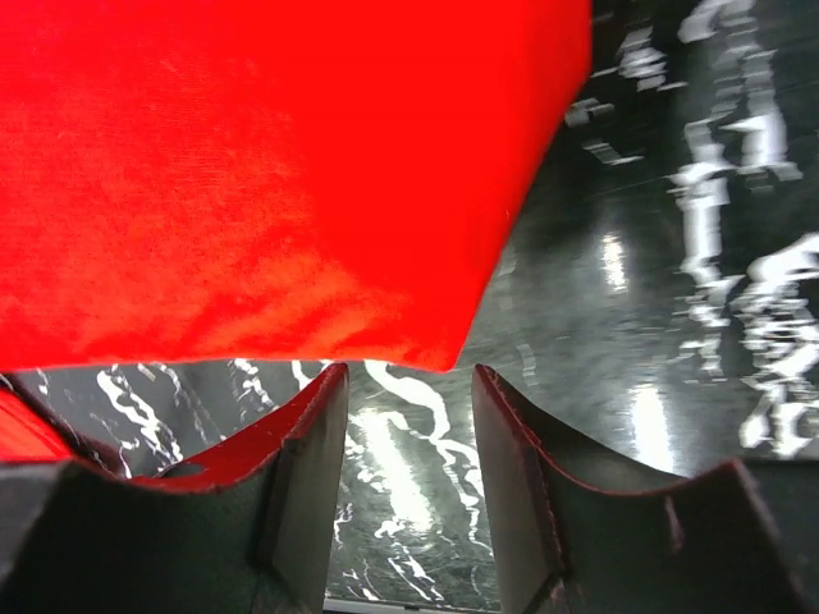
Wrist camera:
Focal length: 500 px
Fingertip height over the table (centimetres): 4
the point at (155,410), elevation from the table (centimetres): 0
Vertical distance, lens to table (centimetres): 15
